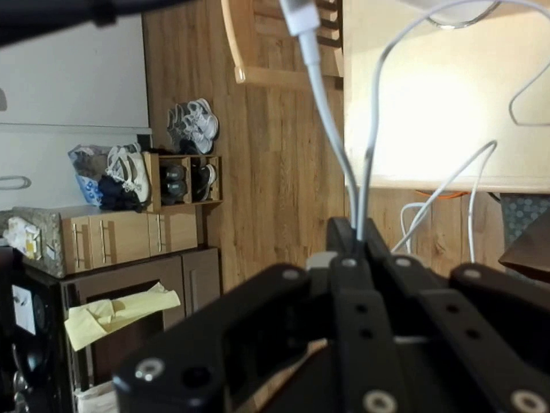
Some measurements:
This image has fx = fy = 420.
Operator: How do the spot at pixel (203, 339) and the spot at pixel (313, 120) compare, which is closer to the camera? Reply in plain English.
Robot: The closer one is the spot at pixel (203, 339).
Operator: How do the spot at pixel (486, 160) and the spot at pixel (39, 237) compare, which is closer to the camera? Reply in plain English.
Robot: The closer one is the spot at pixel (486, 160).
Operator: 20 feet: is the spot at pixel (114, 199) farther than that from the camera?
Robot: nope
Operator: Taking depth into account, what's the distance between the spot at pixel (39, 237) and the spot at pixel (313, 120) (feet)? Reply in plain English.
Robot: I get 4.4 feet.
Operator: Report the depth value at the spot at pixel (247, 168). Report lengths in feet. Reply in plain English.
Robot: Close to 7.3 feet.
